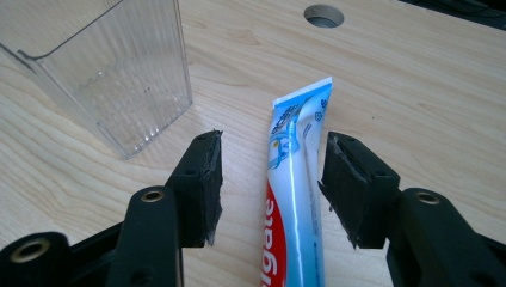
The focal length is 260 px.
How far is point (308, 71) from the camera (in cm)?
26.7
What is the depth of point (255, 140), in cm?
22.1
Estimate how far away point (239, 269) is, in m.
0.169
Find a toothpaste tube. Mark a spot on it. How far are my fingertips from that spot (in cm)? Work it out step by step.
Where the fingertips would meet: pixel (273, 158), depth ≈ 11.2 cm
Toothpaste tube: pixel (292, 258), depth ≈ 13.8 cm
Ahead = object depth - fingertip depth = 13.8 - 11.2 = 2.6 cm
Right of the fingertips ≈ 1.3 cm
Down from the fingertips ≈ 5.5 cm
Total distance = sqrt(ahead^2 + right^2 + down^2) = sqrt(2.6^2 + 1.3^2 + 5.5^2) = 6.2 cm
